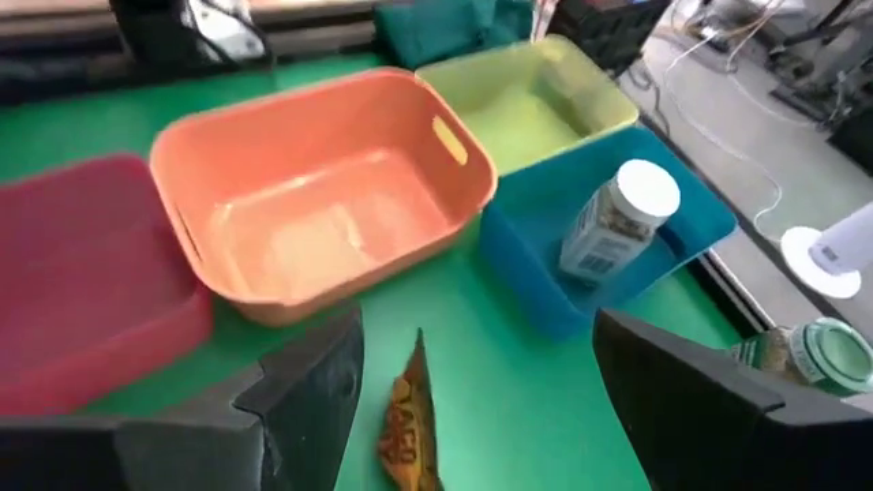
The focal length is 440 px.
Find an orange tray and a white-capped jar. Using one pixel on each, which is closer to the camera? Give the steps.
Orange tray: pixel (317, 205), depth ≈ 36.2 cm
White-capped jar: pixel (621, 222), depth ≈ 29.6 cm
Depths: 29.6 < 36.2
Answer: white-capped jar
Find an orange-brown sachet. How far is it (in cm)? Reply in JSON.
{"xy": [407, 426], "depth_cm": 21.9}
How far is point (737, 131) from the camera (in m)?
1.97
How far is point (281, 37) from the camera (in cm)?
44.7
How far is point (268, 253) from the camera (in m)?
0.33
